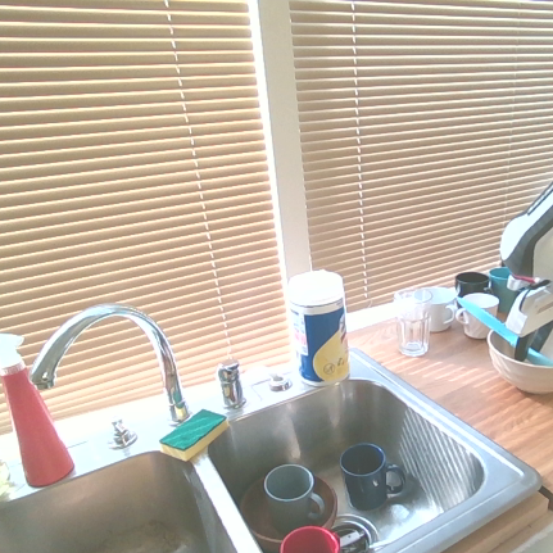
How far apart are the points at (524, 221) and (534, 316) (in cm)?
21.0
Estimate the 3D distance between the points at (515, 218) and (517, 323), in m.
0.196
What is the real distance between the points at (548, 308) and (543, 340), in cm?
11.5
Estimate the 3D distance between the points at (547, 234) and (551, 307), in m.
0.249
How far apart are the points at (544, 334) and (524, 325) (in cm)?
14.6
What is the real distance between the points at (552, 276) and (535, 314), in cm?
12.8
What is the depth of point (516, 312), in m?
0.864
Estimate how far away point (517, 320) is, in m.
0.864
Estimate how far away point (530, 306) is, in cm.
84.5
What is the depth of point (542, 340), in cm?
98.8
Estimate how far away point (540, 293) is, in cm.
86.2
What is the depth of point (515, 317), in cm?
86.7
